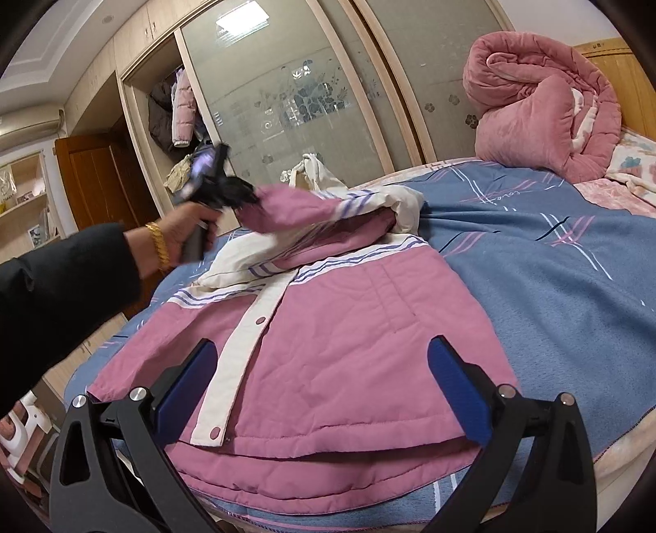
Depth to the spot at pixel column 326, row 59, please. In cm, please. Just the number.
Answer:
88
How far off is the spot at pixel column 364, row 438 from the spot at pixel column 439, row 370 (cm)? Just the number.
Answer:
7
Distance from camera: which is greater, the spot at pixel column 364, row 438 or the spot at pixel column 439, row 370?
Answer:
spot at pixel column 364, row 438
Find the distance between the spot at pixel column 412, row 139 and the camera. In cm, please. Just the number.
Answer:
103
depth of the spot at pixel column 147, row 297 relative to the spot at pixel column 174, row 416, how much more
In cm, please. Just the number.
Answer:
177
